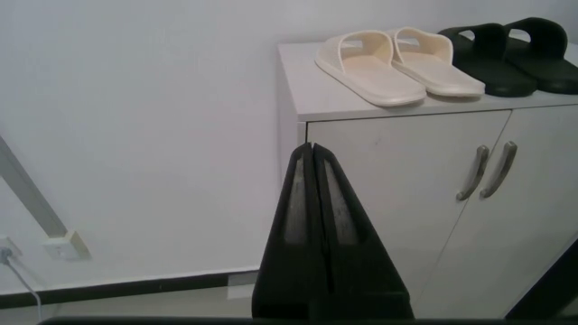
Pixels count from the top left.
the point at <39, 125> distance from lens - 477 mm
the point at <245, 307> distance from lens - 751 mm
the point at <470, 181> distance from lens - 348 mm
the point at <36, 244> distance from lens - 621 mm
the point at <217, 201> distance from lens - 617 mm
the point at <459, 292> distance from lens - 527 mm
